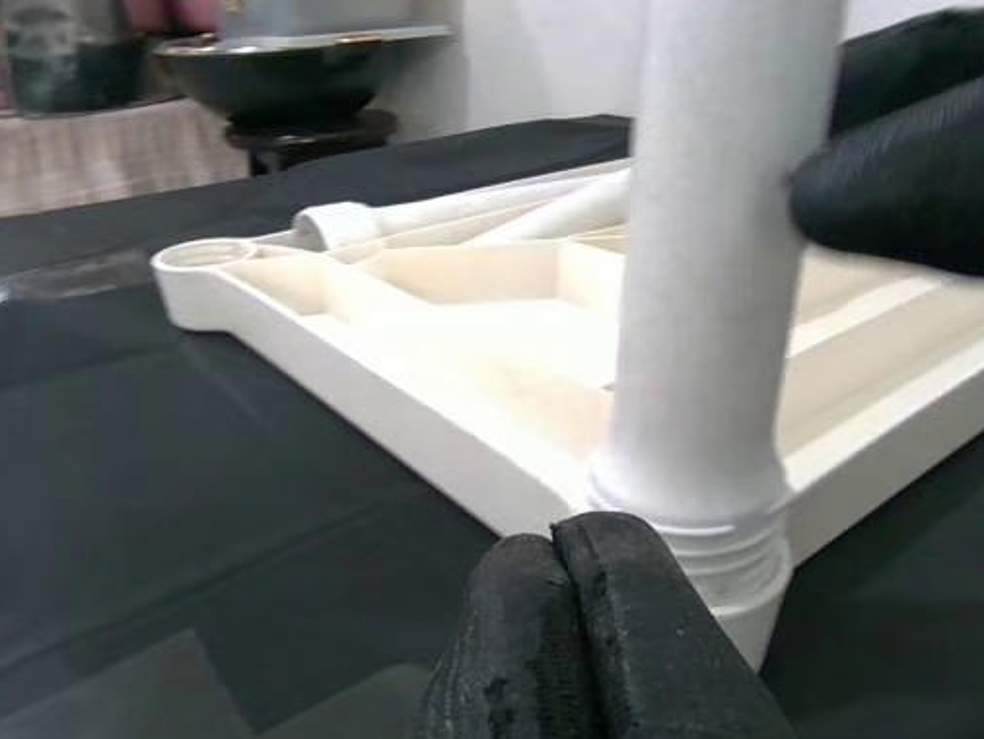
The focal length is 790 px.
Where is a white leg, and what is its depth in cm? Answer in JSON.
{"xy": [736, 69], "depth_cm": 12.5}
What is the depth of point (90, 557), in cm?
24.8
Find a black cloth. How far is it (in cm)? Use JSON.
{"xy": [109, 485], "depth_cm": 28.1}
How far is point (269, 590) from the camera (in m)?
0.233
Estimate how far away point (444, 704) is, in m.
0.066
